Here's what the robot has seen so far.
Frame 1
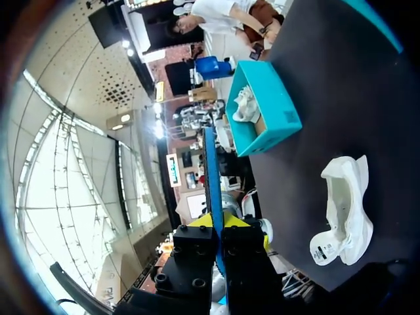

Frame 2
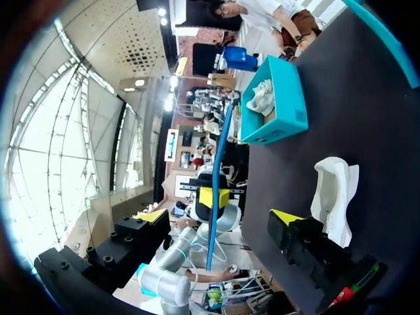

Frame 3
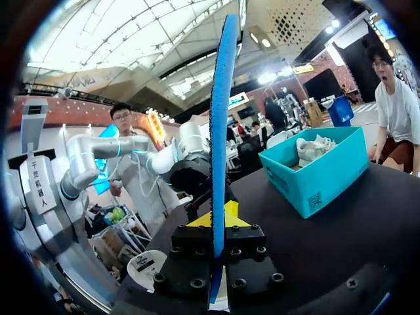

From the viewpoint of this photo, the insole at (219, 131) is 6 centimeters away.
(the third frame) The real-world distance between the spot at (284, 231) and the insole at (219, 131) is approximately 34 centimeters.
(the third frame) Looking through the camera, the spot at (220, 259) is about 7 centimeters away.
